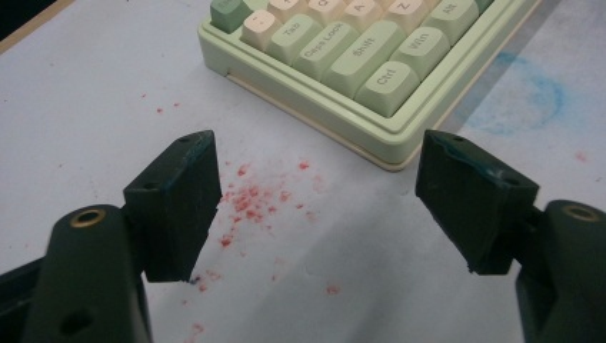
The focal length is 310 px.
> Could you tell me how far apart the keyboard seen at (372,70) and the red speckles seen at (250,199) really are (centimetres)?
My estimate is 8 centimetres.
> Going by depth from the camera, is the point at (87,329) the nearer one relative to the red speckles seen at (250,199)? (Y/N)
Y
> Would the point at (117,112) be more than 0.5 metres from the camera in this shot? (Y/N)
N
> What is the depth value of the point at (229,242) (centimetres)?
Roughly 14 centimetres from the viewpoint.
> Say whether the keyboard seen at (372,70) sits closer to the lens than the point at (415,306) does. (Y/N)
N
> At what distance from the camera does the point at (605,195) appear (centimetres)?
11 centimetres from the camera.
